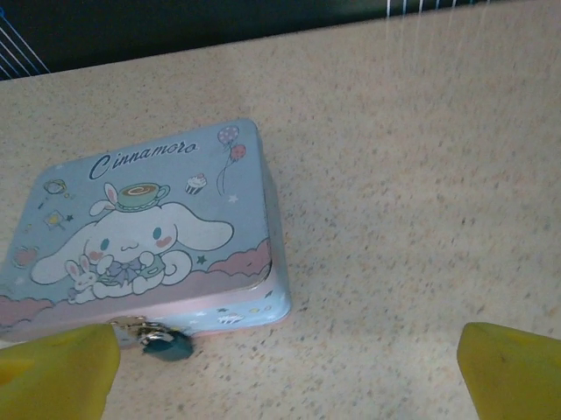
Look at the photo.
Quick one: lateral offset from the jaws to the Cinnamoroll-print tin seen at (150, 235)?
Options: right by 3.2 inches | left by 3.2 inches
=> left by 3.2 inches
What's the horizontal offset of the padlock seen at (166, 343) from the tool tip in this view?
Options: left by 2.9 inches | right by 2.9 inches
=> left by 2.9 inches
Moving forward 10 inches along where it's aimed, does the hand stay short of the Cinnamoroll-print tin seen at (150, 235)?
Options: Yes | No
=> No
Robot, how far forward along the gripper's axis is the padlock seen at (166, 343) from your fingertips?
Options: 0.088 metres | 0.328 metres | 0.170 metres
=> 0.088 metres
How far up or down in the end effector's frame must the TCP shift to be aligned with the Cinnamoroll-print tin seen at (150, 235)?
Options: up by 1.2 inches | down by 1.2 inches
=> down by 1.2 inches
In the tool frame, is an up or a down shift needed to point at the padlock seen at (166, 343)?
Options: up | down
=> down
